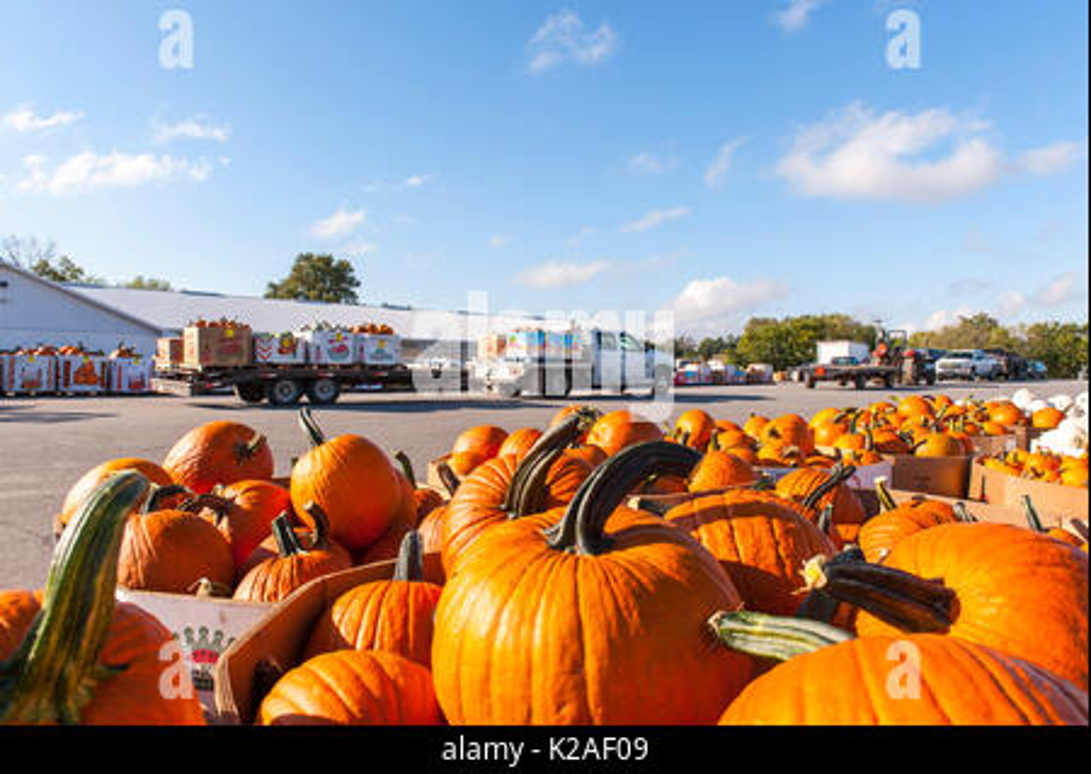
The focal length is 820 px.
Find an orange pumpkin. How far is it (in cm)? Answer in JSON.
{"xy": [345, 486], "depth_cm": 177.1}
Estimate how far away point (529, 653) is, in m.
1.194
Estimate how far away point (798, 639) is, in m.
1.137
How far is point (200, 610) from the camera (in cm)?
145.5
